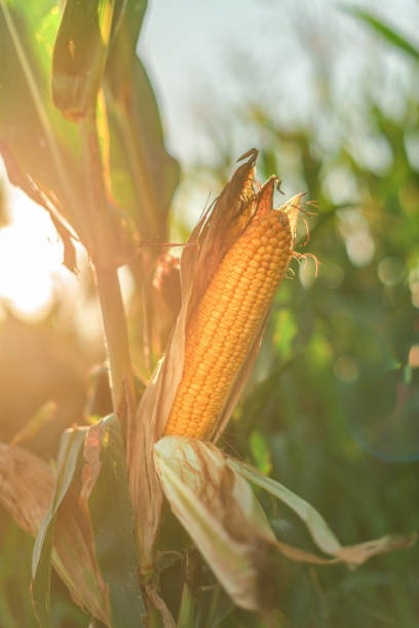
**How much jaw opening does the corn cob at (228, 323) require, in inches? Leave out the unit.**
1.6

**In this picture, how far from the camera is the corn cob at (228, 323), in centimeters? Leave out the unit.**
42.9

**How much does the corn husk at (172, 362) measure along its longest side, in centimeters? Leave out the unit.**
27.8

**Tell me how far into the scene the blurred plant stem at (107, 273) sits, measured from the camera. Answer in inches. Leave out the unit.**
18.8

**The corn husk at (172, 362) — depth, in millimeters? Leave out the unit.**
441

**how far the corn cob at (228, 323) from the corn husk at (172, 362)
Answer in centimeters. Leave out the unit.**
4.6

